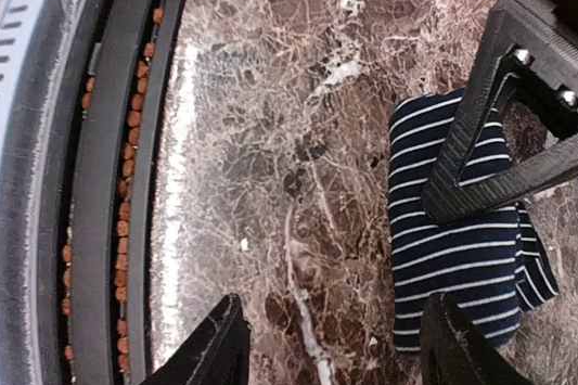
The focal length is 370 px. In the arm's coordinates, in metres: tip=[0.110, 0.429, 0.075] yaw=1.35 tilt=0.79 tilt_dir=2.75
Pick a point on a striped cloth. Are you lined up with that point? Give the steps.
Striped cloth: pixel (486, 260)
Where the gripper would land if lowered vertically: (311, 304)
Gap right in the picture ≈ 0.054 m
Gap up in the picture ≈ 0.017 m
Picture right, in the arm's axes = (cos(yaw), sin(yaw)) = (cos(1.35), sin(1.35)) = (0.219, 0.976)
Picture up, in the arm's axes = (-sin(yaw), cos(yaw)) = (-0.976, 0.219)
Move = gap right × picture right + gap up × picture up = 0.054 × (0.219, 0.976) + 0.017 × (-0.976, 0.219) = (-0.005, 0.056) m
Goal = tip + move = (0.110, 0.429) + (-0.005, 0.056) = (0.105, 0.485) m
Length of the move = √((-0.005)² + 0.056²) = 0.056 m
Lined up (within 0.02 m)? 0.056 ≥ 0.02, so no
